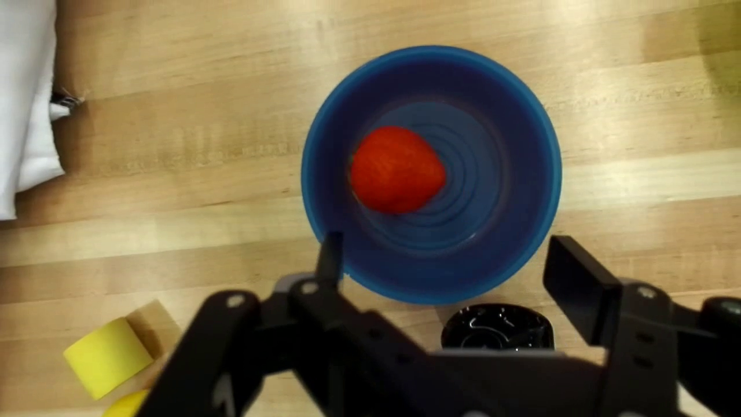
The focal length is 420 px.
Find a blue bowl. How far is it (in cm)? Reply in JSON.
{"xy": [430, 256], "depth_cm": 24.3}
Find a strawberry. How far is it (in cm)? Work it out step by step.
Position in the image: (397, 169)
Opposite edges: (362, 140), (425, 203)
Size in the image = sqrt((425 - 362)^2 + (203 - 140)^2) = 89 px
True size ≈ 4.8 cm
Depth = focal length * true size / size in the image = 420 * 4.8 / 89 = 22.7 cm
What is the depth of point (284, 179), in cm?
27.5
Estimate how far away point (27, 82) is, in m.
0.262
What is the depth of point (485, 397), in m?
0.072
